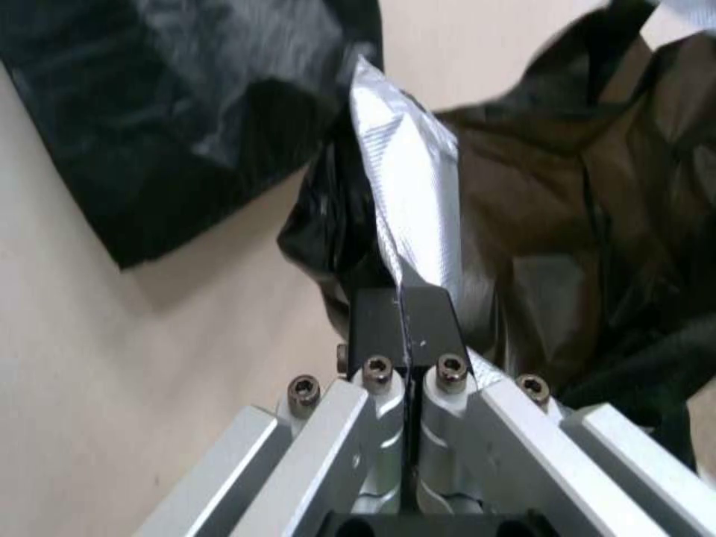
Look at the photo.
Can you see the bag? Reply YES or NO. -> YES
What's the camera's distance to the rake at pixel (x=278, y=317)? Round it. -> I can't answer that: there isn't a rake in the photo.
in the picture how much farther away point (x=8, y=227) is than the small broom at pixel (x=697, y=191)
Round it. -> I can't see the small broom here.
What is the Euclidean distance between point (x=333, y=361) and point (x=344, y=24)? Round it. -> That's roughly 14 in.
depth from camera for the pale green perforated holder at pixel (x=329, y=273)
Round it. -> This photo doesn't show any pale green perforated holder.
